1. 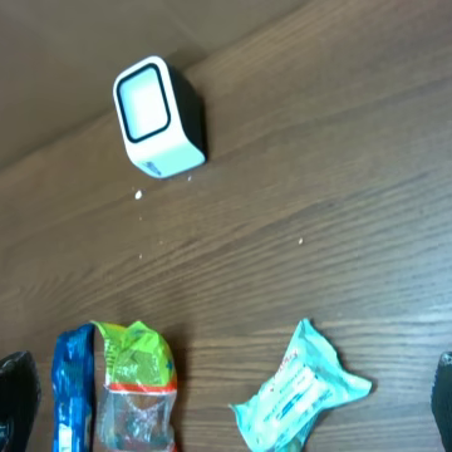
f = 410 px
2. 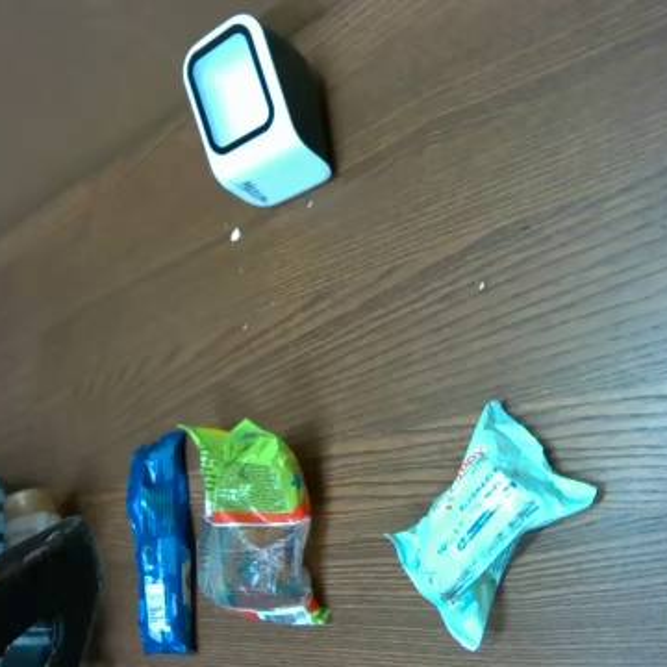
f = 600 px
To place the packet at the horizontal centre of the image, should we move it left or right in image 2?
left
